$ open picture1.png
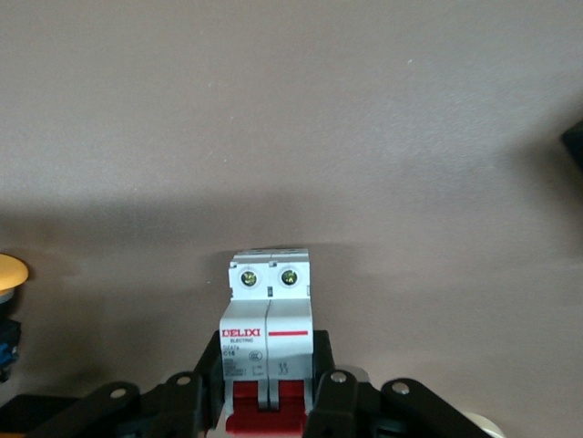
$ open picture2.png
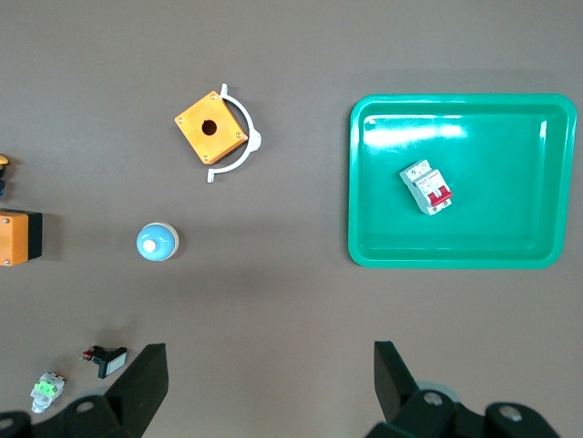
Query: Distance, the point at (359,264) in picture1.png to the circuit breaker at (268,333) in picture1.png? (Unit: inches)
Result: Estimated: 3.1 in.
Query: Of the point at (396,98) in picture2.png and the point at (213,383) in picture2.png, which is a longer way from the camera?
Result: The point at (213,383) in picture2.png, I'd say.
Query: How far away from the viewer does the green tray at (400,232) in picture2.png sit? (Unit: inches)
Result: The depth is 22.4 in.
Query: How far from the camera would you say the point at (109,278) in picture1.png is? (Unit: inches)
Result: Estimated at 8.1 in.
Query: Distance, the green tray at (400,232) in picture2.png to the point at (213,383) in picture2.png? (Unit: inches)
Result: I get 16.4 in.
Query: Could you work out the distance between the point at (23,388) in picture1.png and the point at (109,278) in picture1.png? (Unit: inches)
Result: Just about 3.6 in.
